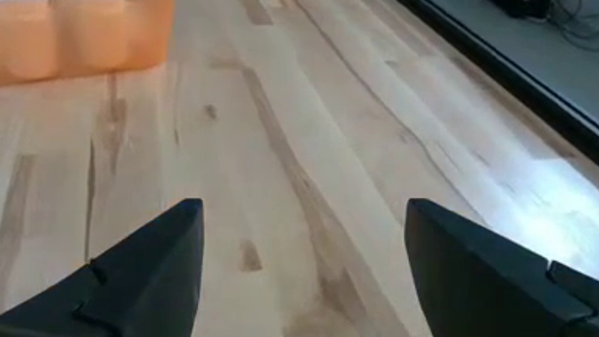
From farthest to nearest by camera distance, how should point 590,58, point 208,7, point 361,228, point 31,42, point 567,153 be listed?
point 590,58, point 208,7, point 567,153, point 31,42, point 361,228

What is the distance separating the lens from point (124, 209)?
0.282 m

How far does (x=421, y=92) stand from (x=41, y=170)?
0.309 meters

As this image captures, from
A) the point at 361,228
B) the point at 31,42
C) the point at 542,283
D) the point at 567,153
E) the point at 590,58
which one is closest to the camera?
the point at 542,283

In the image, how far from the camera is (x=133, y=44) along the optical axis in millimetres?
393

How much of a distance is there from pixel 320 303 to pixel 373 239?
57 millimetres

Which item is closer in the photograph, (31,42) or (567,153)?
(31,42)

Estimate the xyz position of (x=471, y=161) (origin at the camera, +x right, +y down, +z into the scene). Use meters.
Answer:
(0.123, -0.006, 0.372)

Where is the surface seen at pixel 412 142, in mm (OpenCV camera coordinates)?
(83, -19, 380)

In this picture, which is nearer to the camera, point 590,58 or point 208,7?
point 208,7

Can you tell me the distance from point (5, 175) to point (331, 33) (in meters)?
0.348

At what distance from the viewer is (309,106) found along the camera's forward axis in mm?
402

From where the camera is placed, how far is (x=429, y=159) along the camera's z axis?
0.366 meters

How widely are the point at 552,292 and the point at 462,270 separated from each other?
0.018 meters

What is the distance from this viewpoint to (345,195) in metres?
0.321

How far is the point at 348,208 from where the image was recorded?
12.28 inches

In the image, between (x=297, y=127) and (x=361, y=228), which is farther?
(x=297, y=127)

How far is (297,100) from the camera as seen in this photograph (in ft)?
1.339

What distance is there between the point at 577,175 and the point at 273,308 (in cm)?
25.6

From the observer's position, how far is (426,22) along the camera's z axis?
0.587 metres

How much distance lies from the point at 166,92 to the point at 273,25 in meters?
0.180

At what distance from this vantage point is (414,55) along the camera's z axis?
0.511 metres

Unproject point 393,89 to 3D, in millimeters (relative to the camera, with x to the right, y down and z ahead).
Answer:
(81, -69, 446)
